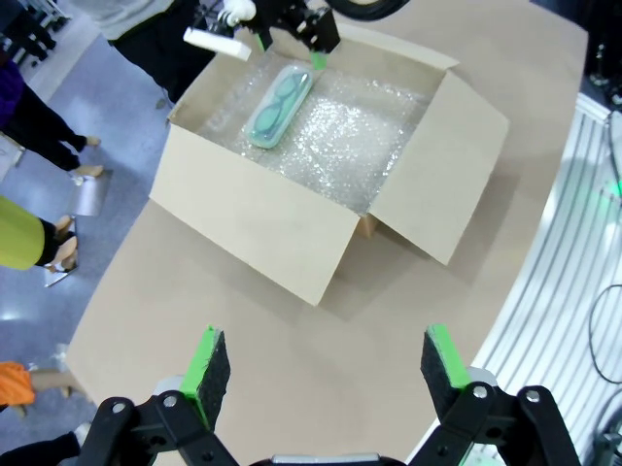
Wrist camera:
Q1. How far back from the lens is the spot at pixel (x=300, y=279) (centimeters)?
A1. 44.5 cm

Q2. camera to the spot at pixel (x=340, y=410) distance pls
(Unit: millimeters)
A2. 446 mm

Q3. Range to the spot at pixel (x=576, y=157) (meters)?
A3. 0.594 m

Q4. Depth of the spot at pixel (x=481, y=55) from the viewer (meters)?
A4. 0.547 m

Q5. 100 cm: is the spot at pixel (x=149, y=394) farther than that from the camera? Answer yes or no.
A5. No

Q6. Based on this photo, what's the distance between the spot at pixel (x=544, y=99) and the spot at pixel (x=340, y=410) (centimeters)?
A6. 61.8 cm

